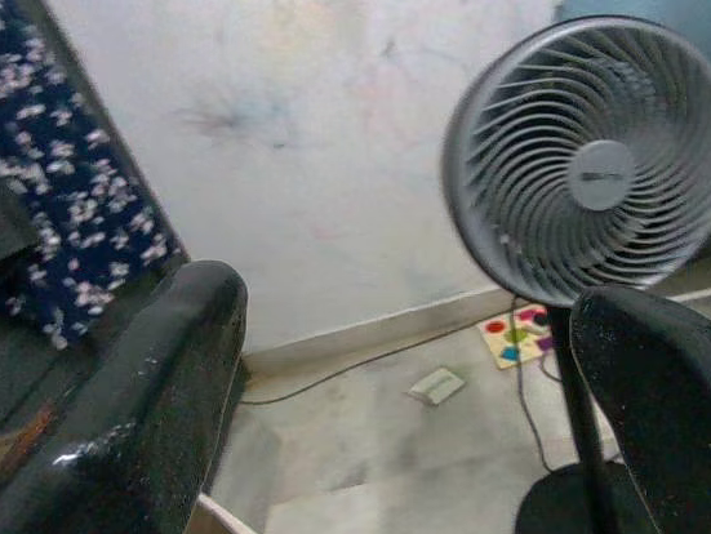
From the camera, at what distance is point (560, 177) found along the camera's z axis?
47.1cm

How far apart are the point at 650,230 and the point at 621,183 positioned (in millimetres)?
60

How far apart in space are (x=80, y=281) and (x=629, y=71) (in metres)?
0.875

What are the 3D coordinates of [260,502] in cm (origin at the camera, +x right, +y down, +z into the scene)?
(-20.1, 49.8, 110.7)

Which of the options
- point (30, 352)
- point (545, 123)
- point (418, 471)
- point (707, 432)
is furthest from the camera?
point (418, 471)

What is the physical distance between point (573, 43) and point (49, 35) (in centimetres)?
111.2

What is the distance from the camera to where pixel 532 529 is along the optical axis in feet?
2.810

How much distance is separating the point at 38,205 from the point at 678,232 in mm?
933

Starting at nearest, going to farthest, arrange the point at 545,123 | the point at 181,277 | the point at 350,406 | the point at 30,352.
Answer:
the point at 181,277
the point at 545,123
the point at 30,352
the point at 350,406

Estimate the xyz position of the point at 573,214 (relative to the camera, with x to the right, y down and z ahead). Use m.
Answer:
(0.206, -0.049, 0.484)

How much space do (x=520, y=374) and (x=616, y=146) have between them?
2.669ft

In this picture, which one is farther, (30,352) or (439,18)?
(439,18)

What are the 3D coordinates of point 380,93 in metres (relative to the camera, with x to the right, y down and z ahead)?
(0.056, -0.398, 1.201)

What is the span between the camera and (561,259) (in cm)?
50.5

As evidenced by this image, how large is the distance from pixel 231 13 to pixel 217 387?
122.8 cm

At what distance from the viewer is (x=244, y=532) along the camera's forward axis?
1.314 ft

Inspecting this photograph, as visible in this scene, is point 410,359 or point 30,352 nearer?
point 30,352

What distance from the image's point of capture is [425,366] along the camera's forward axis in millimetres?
1303

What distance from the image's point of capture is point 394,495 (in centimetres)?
101.4

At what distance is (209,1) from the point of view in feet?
3.728

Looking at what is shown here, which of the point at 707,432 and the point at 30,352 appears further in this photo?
the point at 30,352

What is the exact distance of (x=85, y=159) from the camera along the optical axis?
40.00 inches

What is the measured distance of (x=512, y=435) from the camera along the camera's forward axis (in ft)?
3.414
